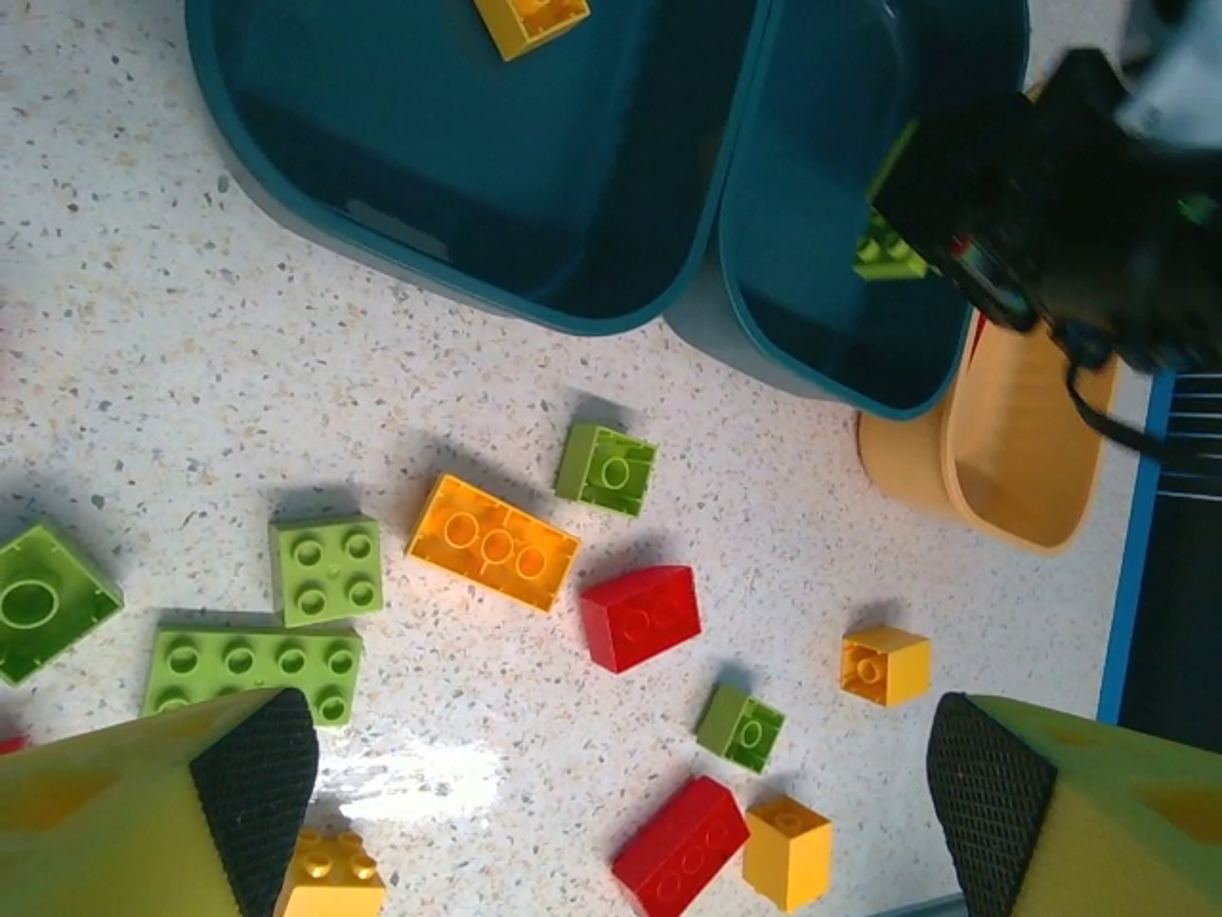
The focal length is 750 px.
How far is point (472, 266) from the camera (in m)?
0.28
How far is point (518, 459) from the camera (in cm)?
30.0
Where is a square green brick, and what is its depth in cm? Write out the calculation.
Position in the image: (325, 558)
Opposite edges: (274, 575), (380, 567)
Size in the image = √((380 − 274)² + (575 − 567)²) = 106 px
Real size ≈ 3.3 cm
Distance = focal length × real size / size in the image = 750 × 3.3 / 106 = 23.3 cm
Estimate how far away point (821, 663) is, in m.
0.42
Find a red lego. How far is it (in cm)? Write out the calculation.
Position in the image: (676, 854)
Opposite edges: (652, 820), (710, 878)
Size in the image = √((710 − 652)² + (878 − 820)²) = 82 px
Real size ≈ 3.8 cm
Distance = focal length × real size / size in the image = 750 × 3.8 / 82 = 34.8 cm
